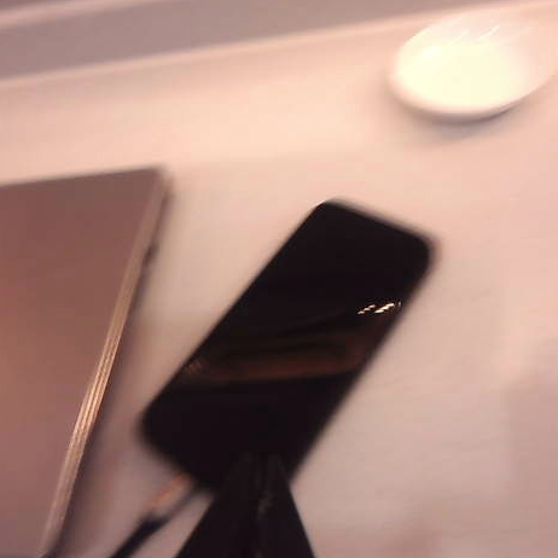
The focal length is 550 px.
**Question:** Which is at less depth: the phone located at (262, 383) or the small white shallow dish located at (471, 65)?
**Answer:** The phone

